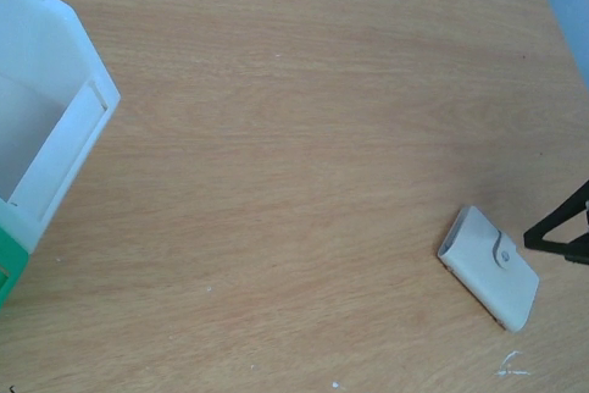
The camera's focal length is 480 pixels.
Taking the white box located at column 71, row 111 as the reference point, is the card holder located at column 490, row 266 to the right or to the left in the picture?
Answer: Right.
With respect to the picture, does the white box located at column 71, row 111 head down or up to reach the card holder located at column 490, row 266?
Answer: Down.
How does the card holder located at column 490, row 266 compare with the white box located at column 71, row 111 in distance from the camera? Answer closer or farther.
Answer: Farther.
